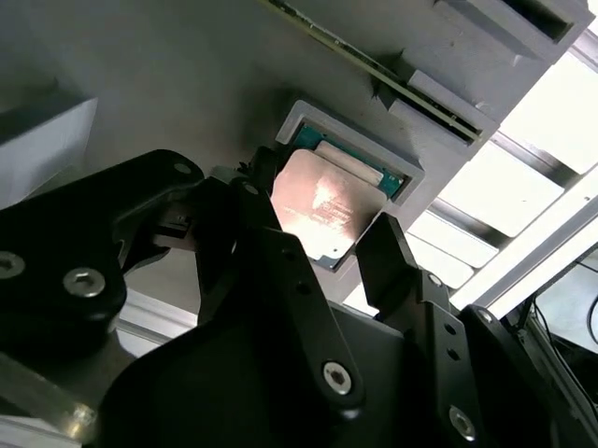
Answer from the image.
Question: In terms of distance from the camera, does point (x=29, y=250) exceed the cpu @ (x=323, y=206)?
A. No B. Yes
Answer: A. No

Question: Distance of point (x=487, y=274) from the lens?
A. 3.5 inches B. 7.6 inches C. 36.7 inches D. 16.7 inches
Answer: B. 7.6 inches

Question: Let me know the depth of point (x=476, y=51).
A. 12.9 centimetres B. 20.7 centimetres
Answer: A. 12.9 centimetres

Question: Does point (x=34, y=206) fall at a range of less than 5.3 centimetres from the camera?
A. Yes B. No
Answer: B. No

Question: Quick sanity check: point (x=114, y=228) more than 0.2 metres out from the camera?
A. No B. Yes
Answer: A. No

